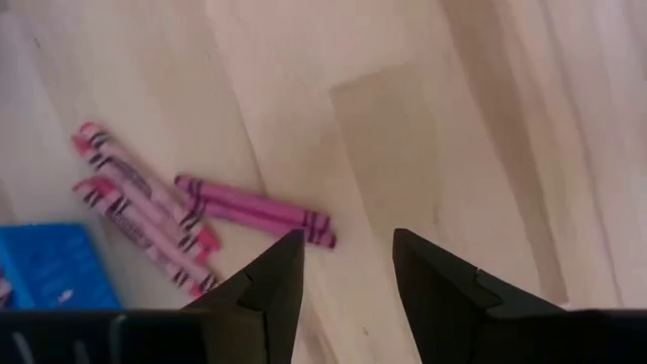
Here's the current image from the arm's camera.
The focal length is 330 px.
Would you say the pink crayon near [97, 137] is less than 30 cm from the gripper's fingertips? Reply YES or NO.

YES

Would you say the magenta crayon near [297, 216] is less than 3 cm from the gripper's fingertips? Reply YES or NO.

NO

